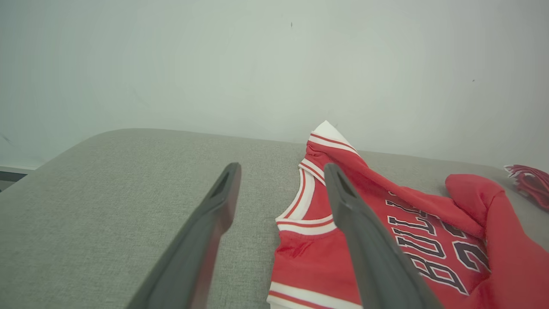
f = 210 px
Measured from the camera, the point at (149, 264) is 19 cm away.
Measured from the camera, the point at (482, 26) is 53 cm away.
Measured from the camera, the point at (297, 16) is 51 cm away.
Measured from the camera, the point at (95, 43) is 51 cm away.
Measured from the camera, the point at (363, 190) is 31 cm away.
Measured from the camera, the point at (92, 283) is 17 cm away.
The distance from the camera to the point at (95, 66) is 53 cm.
